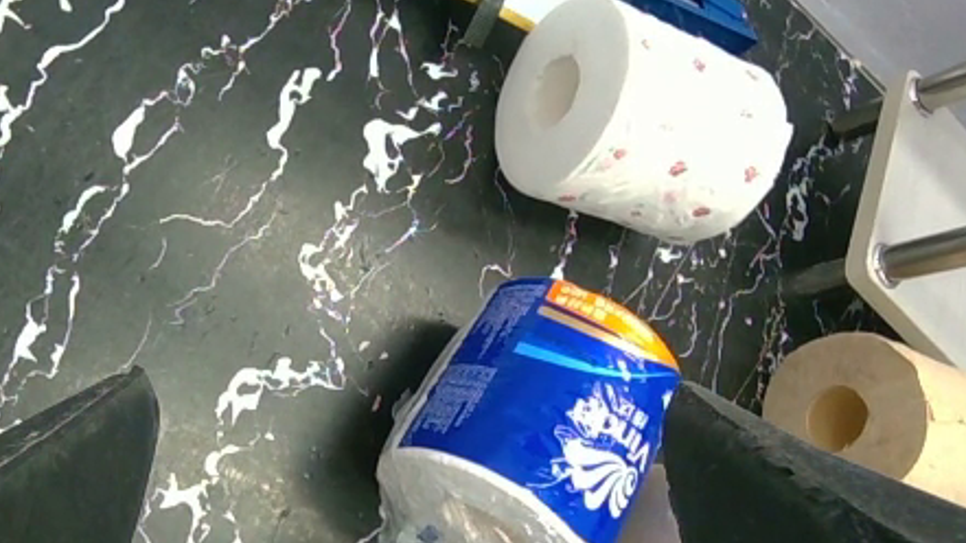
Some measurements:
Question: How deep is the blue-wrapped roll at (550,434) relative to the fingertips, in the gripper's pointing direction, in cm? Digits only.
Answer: 9.2

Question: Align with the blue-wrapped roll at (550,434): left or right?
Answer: right

